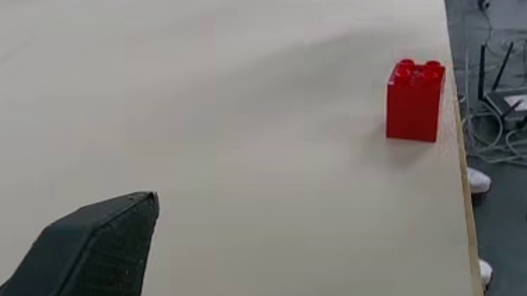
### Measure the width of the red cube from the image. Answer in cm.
Maybe 3.2 cm.

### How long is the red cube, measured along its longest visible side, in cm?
Around 4.8 cm long.

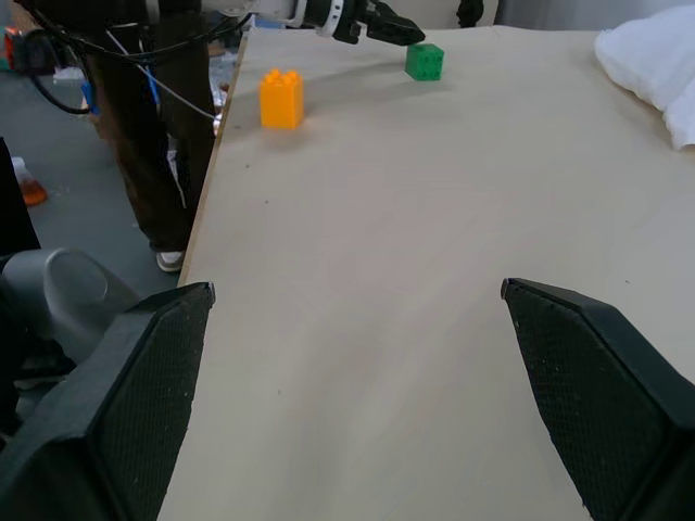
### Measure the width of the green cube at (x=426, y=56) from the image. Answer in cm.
Maybe 4.1 cm.

